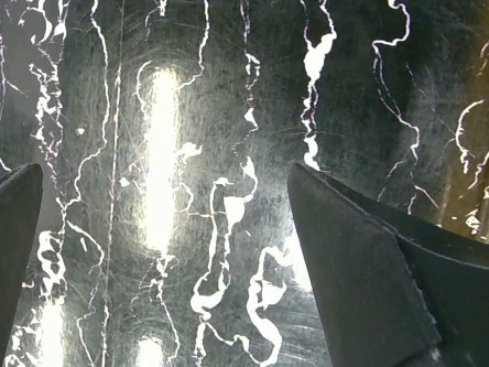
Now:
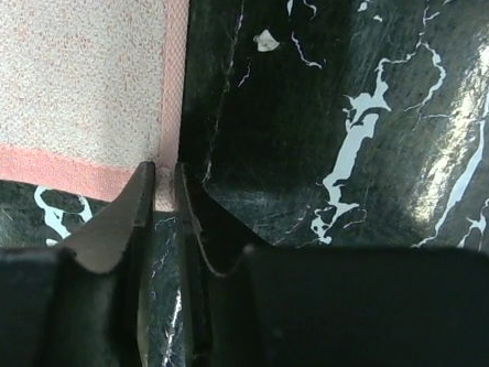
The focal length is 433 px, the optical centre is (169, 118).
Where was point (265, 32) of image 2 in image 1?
[123, 178]
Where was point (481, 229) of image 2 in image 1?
[227, 268]
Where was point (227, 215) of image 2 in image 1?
on the gripper
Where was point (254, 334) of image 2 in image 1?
on the gripper
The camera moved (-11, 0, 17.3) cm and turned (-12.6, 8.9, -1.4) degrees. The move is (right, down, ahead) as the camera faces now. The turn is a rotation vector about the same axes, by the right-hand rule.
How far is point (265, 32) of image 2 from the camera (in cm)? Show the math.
Same point in image 1: (123, 178)
Lens distortion: small
Corrected for the turn = (123, 178) rotated by (12.6, -8.9, 1.4) degrees = (53, 80)
Shift in x = 53 − 265 = -212 px
Pixels from centre = 53 − 169 = -116 px
Depth = (focal length × move right − pixels from centre × move ahead) ÷ shift = (433 × (-11) − (-116) × 17.3) ÷ (-212) = (-4763 − (-2006.8)) ÷ (-212) = -2756.2 ÷ (-212) = 13.0 cm
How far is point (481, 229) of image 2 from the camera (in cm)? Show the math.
Same point in image 1: (227, 268)
Lens distortion: too large to triangulate
Depth by eye ≈ 13.7 cm
